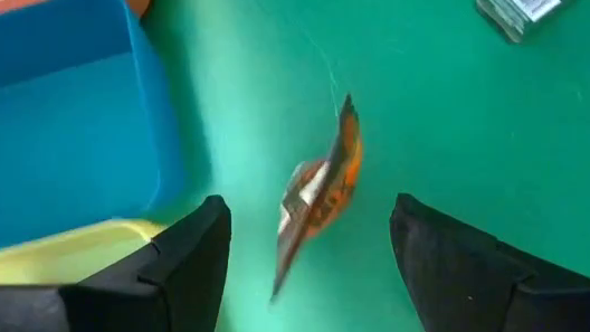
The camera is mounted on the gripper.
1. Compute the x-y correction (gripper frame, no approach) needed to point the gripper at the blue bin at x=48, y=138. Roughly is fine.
7 in left and 1 in down.
